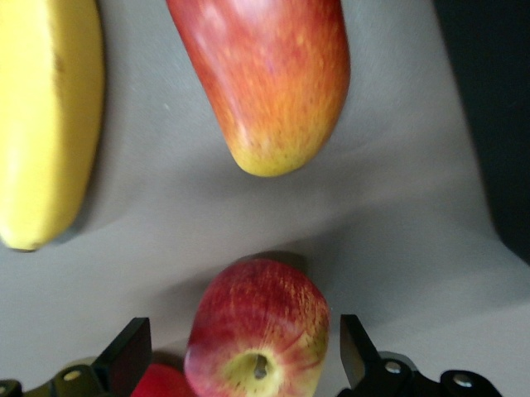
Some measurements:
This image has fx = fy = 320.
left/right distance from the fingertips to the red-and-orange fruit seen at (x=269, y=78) It's 0.4 inches right.
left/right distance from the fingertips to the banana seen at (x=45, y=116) It's 3.3 inches left.
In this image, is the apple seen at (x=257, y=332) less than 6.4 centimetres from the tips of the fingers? Yes
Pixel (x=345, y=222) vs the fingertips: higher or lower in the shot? Pixel (x=345, y=222) is higher in the shot.
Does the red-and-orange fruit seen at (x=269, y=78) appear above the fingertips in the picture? Yes.
